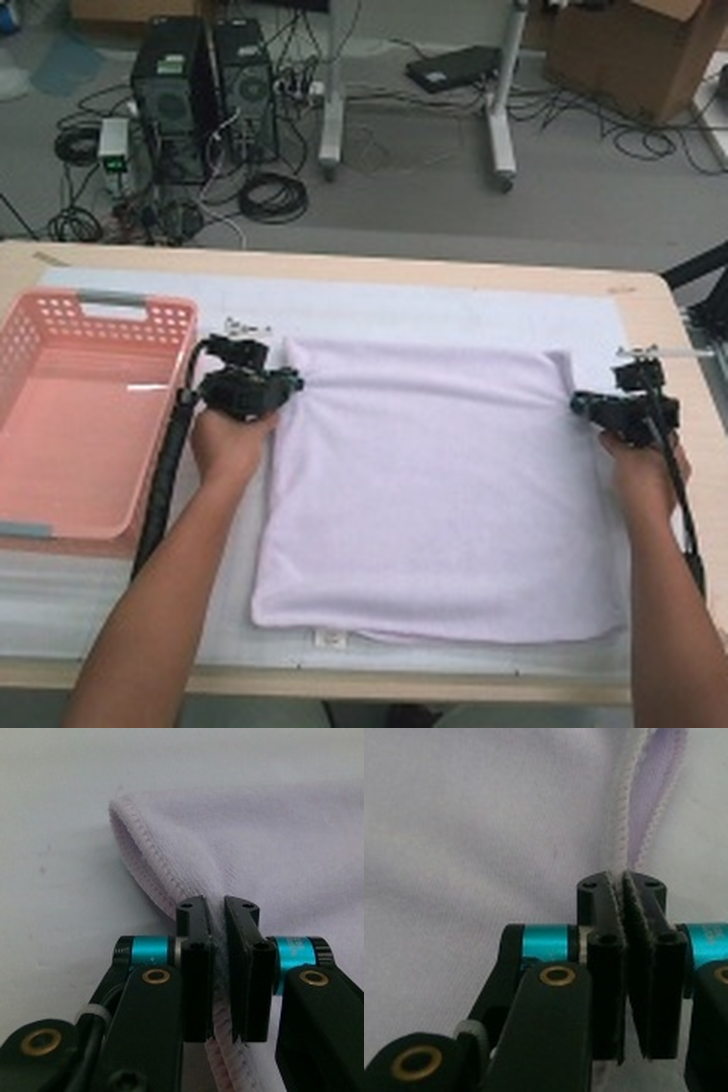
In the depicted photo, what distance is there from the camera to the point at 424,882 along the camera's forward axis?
13.9cm

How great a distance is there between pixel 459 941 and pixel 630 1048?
2.40 inches

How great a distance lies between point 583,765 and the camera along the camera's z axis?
0.479 feet

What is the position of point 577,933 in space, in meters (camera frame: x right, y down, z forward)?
(0.006, 0.005, 0.084)

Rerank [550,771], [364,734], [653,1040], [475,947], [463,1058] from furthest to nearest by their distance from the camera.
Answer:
[364,734] > [550,771] > [475,947] > [653,1040] > [463,1058]

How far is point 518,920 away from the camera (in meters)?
0.126

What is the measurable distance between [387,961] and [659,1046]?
0.086 m

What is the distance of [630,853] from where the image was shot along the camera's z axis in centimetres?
11.5

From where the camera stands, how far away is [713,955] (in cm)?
7.7

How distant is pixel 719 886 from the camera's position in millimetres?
117

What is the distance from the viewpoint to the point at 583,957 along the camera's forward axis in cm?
8.1

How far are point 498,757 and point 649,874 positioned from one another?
0.256ft

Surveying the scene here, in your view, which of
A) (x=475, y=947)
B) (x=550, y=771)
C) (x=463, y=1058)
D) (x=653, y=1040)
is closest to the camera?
(x=463, y=1058)

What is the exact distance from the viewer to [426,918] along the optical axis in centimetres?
13.3

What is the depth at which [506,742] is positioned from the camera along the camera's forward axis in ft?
0.521

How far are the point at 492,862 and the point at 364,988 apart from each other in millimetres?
53

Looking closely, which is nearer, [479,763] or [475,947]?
[475,947]

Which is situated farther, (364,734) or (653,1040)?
(364,734)

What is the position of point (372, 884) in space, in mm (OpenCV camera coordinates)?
(-57, -9, 143)

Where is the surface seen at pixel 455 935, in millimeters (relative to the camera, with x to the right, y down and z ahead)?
(-27, 8, 128)

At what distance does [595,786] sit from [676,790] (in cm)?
2.7

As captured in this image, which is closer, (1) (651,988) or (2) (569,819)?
(1) (651,988)
